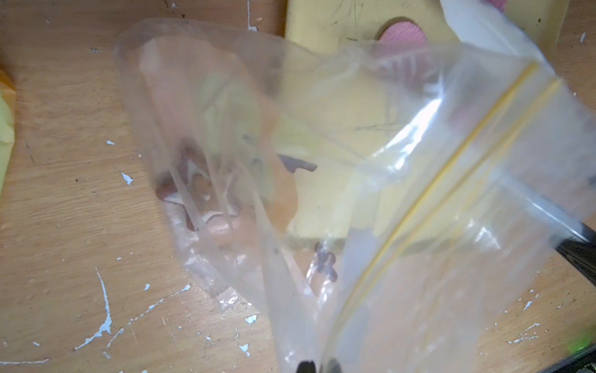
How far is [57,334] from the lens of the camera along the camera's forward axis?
198 mm

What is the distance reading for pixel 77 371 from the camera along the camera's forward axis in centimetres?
20.7

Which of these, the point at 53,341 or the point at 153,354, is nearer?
the point at 53,341

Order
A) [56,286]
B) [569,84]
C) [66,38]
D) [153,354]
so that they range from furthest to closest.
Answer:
1. [569,84]
2. [153,354]
3. [56,286]
4. [66,38]

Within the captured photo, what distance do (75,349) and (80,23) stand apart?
0.188m

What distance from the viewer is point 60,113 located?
172 mm

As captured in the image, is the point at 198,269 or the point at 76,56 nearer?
the point at 76,56

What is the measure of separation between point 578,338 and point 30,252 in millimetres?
632

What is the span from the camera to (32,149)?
17.2 centimetres

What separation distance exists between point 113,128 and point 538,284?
45.0 cm

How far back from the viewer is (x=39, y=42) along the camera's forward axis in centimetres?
16.3

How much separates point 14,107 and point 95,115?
3.3cm

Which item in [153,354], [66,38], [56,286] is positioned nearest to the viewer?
[66,38]

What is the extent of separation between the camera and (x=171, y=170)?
0.194m

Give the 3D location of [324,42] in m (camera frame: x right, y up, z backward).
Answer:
(0.018, 0.087, -0.200)

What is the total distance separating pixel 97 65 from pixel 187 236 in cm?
10.4

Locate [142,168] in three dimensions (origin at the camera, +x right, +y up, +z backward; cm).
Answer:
(-9.4, 0.9, -19.0)

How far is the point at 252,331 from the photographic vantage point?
24.1cm

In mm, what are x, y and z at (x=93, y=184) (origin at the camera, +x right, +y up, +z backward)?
(-121, 0, -184)

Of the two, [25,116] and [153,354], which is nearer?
[25,116]

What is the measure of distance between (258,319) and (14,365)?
0.513 ft

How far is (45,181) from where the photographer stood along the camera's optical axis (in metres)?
0.177

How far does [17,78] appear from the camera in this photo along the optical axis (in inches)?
6.44
